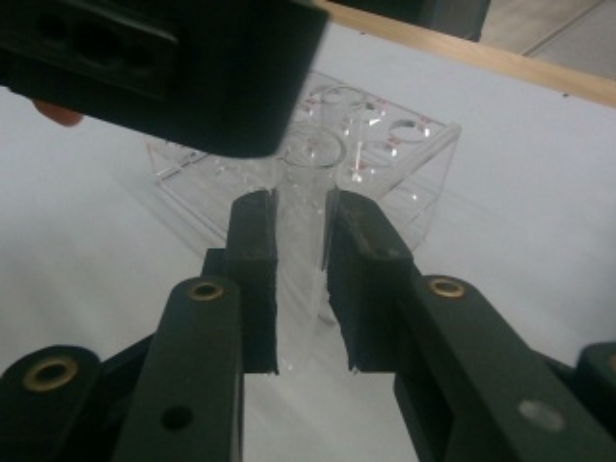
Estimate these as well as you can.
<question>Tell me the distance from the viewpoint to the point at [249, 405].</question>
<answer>approx. 0.173 meters</answer>
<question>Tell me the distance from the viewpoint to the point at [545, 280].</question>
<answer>approx. 0.226 meters</answer>
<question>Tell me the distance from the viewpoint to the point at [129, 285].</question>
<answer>approx. 0.212 meters</answer>
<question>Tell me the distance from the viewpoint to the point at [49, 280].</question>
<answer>approx. 0.212 meters</answer>
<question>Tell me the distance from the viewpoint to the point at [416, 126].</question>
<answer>approx. 0.194 meters</answer>
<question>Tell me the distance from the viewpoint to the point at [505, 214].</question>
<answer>approx. 0.259 meters</answer>
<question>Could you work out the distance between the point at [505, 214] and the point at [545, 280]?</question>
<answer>approx. 0.049 meters</answer>
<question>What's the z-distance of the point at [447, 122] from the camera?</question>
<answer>approx. 0.327 meters</answer>
